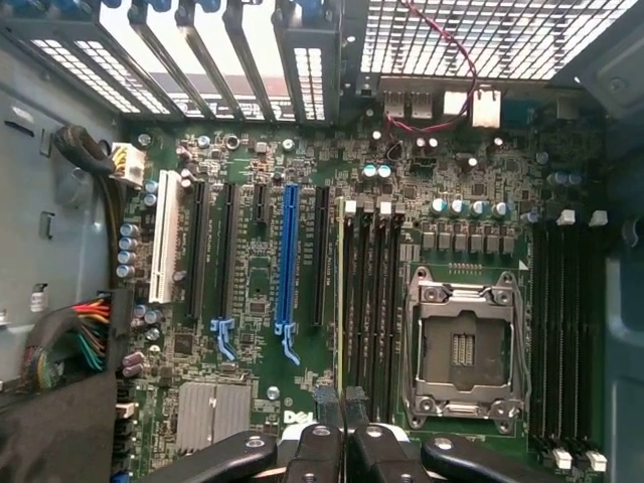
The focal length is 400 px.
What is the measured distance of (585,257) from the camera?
257 millimetres

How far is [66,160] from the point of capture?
0.22 metres

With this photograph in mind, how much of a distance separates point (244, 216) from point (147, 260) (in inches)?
2.80

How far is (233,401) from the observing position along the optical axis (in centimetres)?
25.1

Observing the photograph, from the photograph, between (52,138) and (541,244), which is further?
(541,244)

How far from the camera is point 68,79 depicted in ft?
0.70

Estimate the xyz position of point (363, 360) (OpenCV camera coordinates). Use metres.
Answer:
(0.027, 0.074, 0.255)

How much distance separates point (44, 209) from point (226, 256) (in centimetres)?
10.2

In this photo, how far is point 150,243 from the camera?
0.27 m

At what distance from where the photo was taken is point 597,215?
0.793 feet

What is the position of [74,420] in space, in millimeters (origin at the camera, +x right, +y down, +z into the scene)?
(-125, 89, 199)

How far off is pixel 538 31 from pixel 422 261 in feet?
0.46

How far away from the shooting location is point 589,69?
0.687 feet

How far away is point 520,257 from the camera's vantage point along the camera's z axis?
0.26 m

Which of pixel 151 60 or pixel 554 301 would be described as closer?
pixel 151 60

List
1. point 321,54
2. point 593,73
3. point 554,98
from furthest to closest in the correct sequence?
1. point 554,98
2. point 593,73
3. point 321,54

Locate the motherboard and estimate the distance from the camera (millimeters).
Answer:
(253, 291), 263 millimeters

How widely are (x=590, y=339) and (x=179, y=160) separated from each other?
29.6 centimetres
